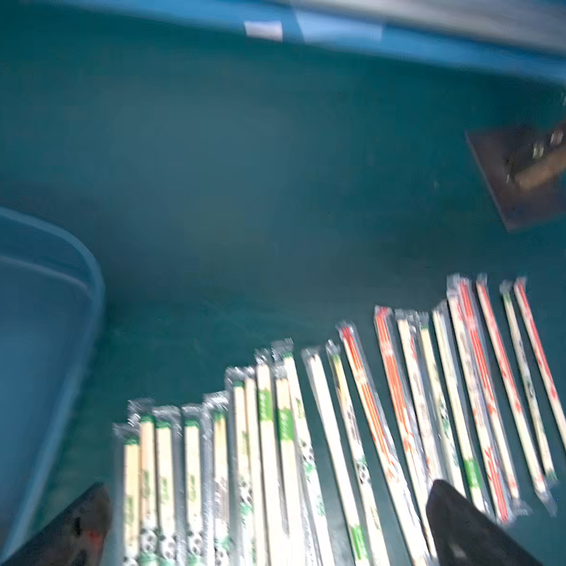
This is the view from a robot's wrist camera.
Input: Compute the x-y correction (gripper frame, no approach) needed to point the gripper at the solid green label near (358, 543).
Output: Aligning the claw with the solid green label near (358, 543) in the gripper's own frame takes 7.9 cm right and 22.7 cm down.
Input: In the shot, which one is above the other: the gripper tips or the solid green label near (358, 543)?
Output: The gripper tips appear above the solid green label near (358, 543) in the shot.
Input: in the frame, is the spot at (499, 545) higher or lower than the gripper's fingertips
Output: The spot at (499, 545) is lower in the frame.
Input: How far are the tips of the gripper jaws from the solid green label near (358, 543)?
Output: From the end effector fingertips to the solid green label near (358, 543) it is 25.9 cm.
